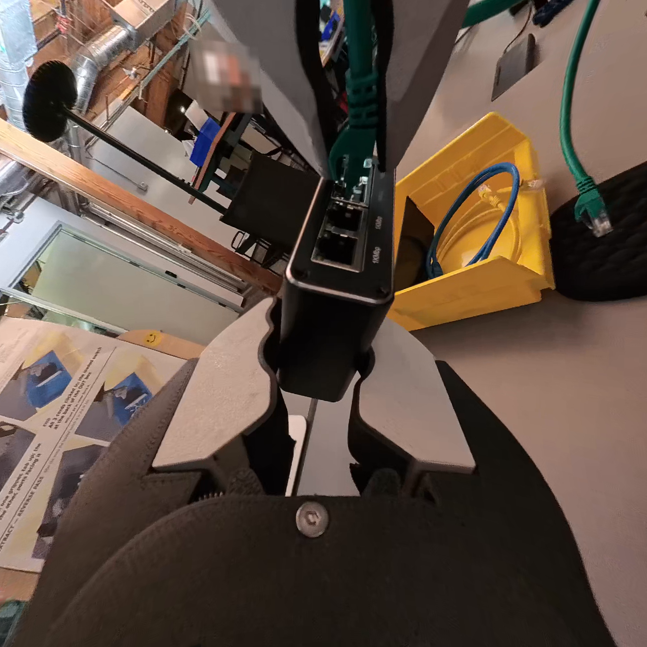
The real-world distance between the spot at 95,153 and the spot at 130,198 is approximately 281.2 centimetres.
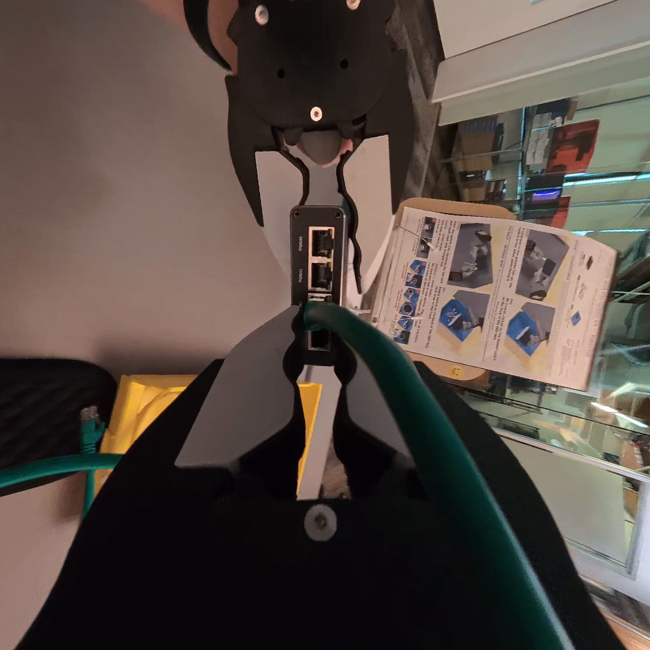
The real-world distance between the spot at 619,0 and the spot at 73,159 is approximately 388.9 centimetres.
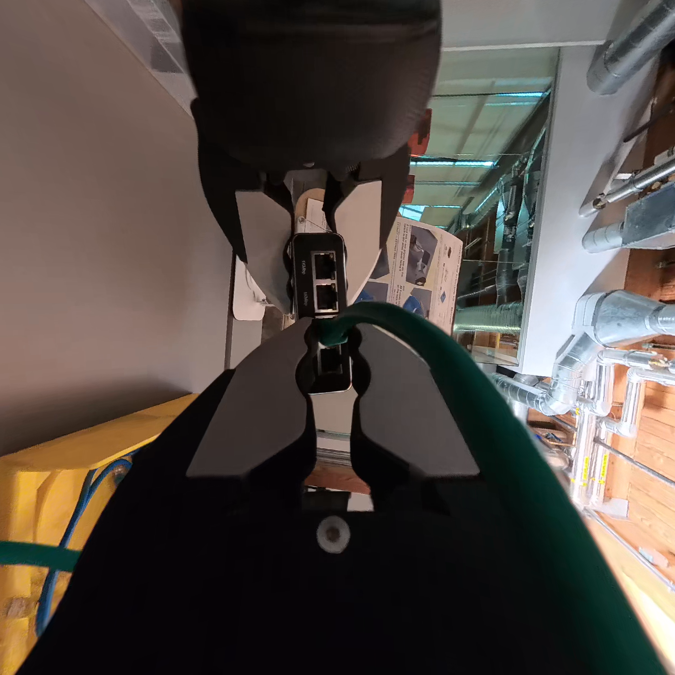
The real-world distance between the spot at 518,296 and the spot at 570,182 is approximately 182.6 centimetres.
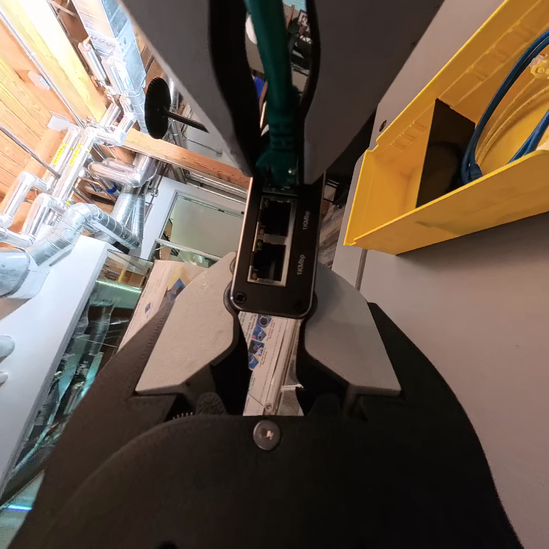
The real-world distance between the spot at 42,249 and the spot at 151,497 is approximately 309.8 centimetres.
